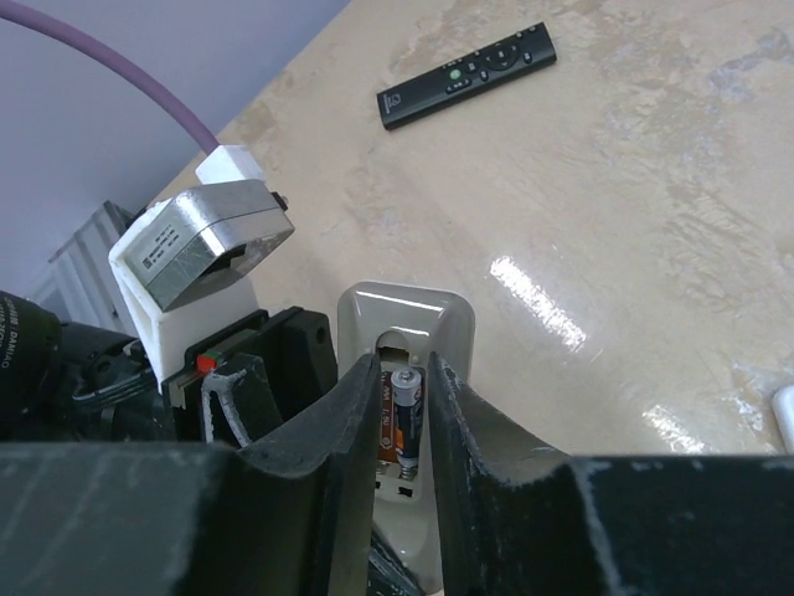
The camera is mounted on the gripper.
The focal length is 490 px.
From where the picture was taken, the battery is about 6 inches away.
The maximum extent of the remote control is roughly 6 inches.
